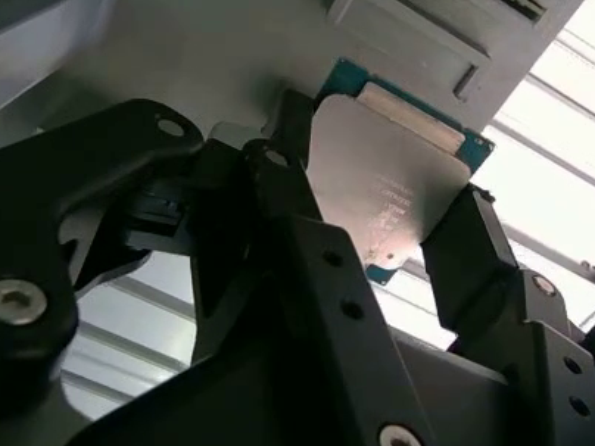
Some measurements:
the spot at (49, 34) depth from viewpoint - 17.0 cm
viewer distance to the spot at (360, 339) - 7.4 cm
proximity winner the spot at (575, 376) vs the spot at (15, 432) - the spot at (15, 432)
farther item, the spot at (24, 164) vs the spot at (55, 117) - the spot at (55, 117)
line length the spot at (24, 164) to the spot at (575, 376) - 8.7 cm
